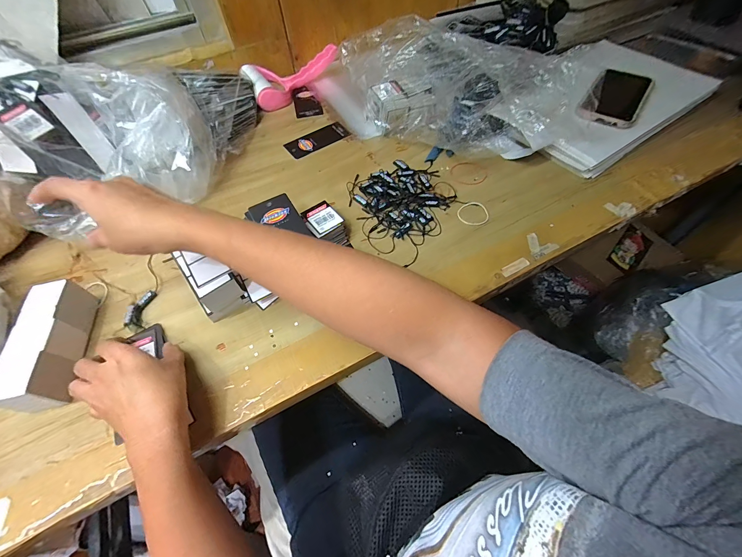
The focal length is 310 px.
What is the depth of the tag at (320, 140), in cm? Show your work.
Edge pixels: (289, 153), (344, 127)
True size ~ 10.2 cm
Size in the image = sqrt((344 - 289)**2 + (153 - 127)**2) = 61 px
Depth = focal length * true size / size in the image = 310 * 10.2 / 61 = 51.8 cm
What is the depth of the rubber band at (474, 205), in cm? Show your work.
Edge pixels: (456, 214), (489, 214)
True size ~ 4.4 cm
Size in the image = 489 - 456 = 33 px
Depth = focal length * true size / size in the image = 310 * 4.4 / 33 = 41.3 cm
